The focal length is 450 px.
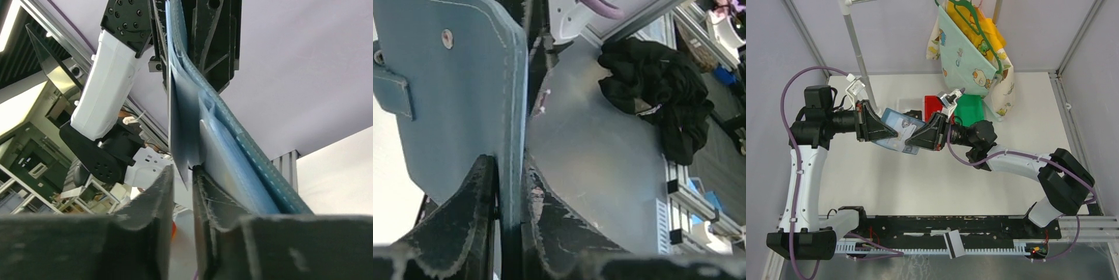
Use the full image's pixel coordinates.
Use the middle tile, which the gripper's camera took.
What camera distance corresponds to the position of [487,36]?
12.2 cm

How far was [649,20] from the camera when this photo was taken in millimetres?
959

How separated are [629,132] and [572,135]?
0.631 ft

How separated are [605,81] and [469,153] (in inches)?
31.13

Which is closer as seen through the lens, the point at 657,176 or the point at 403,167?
the point at 403,167

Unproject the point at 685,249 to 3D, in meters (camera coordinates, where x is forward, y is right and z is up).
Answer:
(0.897, 0.235, -0.206)

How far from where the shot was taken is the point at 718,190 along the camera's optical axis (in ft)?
10.279

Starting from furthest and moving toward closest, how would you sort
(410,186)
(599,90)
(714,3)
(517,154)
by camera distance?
(714,3)
(599,90)
(410,186)
(517,154)

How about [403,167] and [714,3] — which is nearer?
[403,167]

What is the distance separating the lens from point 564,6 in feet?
1.864

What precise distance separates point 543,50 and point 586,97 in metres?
0.651

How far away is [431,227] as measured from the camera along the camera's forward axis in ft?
0.280

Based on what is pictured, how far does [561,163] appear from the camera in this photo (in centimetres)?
75.2

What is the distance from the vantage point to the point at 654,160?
0.976 m

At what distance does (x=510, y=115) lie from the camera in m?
0.122

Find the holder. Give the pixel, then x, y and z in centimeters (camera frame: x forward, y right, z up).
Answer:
(464, 93), at (14.3, -3.1, 1.5)

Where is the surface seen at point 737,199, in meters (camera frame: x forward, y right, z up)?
(3.302, 1.225, -0.408)

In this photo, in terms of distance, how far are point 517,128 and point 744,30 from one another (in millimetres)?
1610
